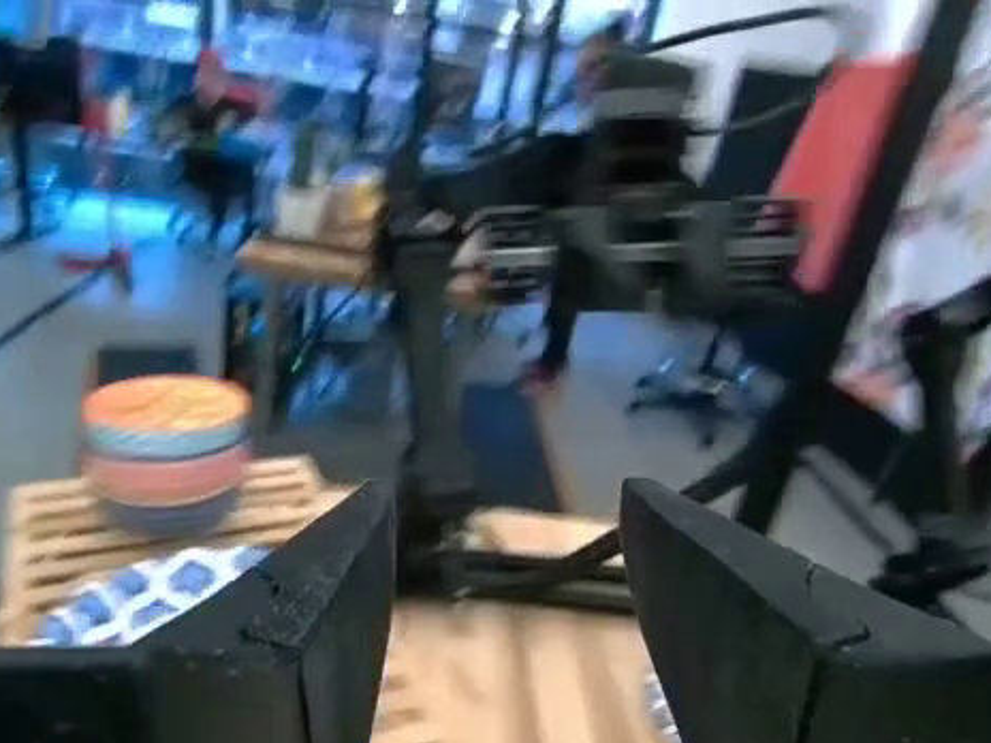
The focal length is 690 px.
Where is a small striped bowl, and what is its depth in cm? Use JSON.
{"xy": [152, 483], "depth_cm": 51.0}
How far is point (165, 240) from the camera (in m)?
5.078
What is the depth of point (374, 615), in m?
0.087
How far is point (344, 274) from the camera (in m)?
2.136
